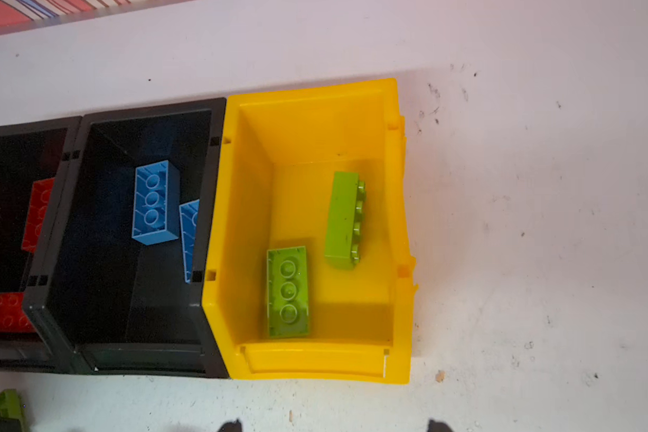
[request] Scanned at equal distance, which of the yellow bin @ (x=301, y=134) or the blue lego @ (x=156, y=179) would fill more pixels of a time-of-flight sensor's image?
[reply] The yellow bin
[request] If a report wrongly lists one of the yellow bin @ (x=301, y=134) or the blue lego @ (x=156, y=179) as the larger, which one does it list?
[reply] The blue lego
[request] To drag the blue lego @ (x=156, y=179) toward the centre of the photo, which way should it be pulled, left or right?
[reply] Right
